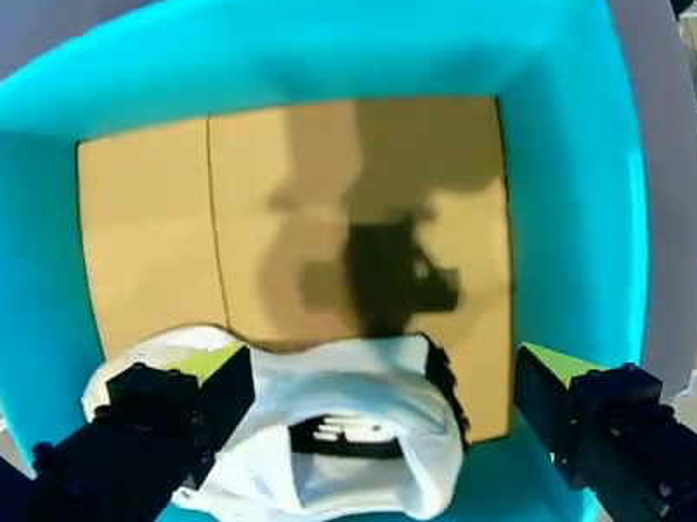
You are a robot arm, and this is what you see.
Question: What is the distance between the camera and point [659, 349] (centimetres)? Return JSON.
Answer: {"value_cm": 25.6}

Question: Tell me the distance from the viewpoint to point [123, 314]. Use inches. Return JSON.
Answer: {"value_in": 10.8}

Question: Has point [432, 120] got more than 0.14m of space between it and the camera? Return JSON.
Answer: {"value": true}

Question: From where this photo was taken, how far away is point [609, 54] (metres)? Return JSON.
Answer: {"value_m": 0.096}

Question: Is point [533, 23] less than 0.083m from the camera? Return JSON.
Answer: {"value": false}

